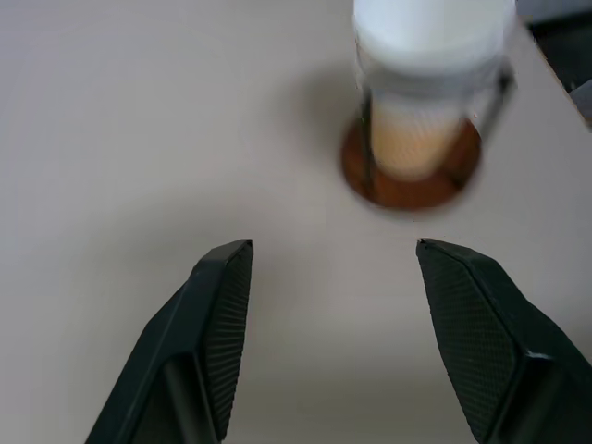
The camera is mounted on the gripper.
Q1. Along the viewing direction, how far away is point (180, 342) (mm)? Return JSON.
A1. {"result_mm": 60}

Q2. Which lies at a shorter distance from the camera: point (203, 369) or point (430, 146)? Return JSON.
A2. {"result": "point (203, 369)"}

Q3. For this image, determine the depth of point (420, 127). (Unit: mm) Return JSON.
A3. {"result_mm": 198}

